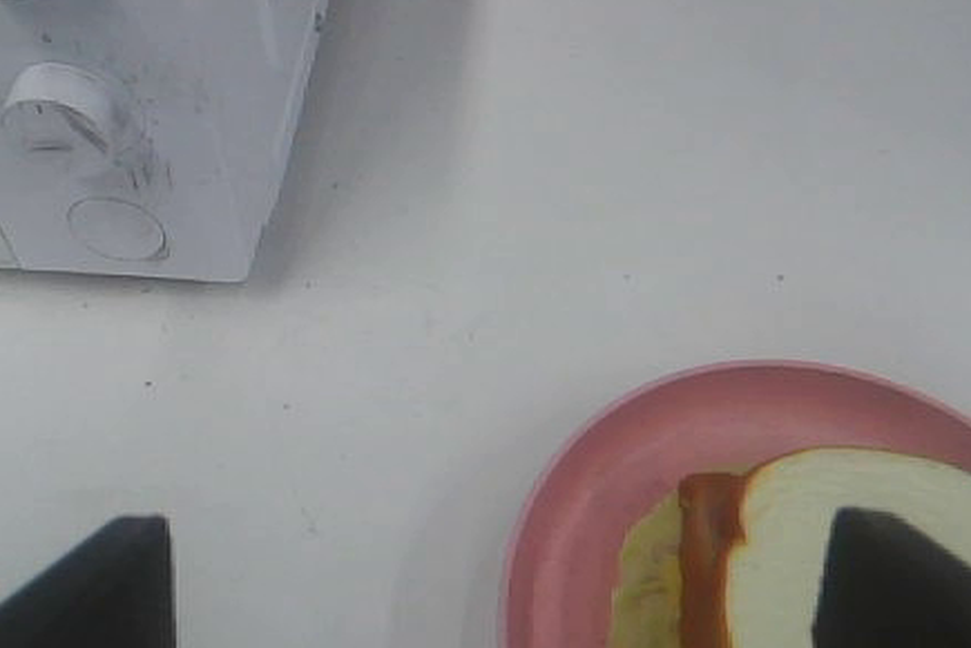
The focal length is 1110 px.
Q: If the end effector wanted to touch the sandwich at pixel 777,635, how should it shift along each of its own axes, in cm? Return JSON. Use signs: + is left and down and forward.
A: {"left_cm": -8.5, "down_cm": 13.5, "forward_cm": 16.7}
